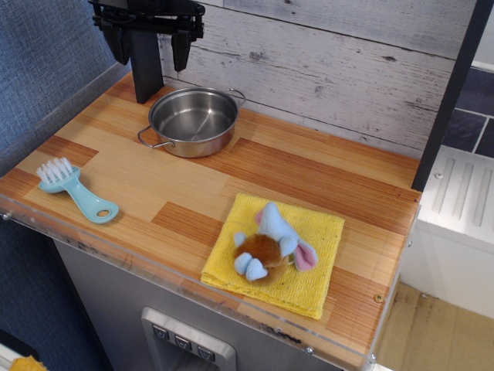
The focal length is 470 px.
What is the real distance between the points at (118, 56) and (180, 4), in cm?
8.1
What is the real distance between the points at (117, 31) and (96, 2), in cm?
2.9
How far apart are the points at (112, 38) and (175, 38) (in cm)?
6.0
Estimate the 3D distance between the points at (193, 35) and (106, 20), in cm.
7.9
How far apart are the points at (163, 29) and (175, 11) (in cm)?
2.6
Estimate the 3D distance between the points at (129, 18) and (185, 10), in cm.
5.7
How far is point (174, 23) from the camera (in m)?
0.43
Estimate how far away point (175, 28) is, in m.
0.43
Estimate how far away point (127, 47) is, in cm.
46.8
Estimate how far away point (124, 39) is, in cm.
45.4
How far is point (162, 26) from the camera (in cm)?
43.2
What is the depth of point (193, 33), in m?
0.44
